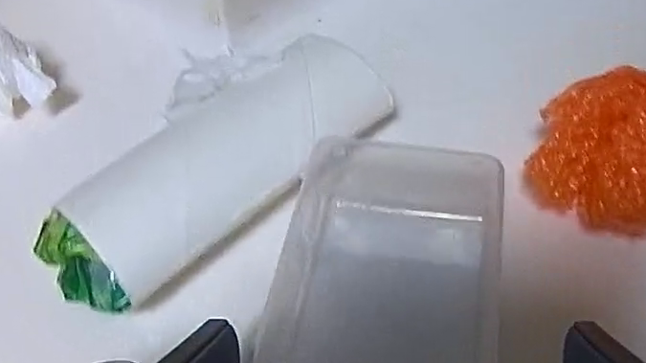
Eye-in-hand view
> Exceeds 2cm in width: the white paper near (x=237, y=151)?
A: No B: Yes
B
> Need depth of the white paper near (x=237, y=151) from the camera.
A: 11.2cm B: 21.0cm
B
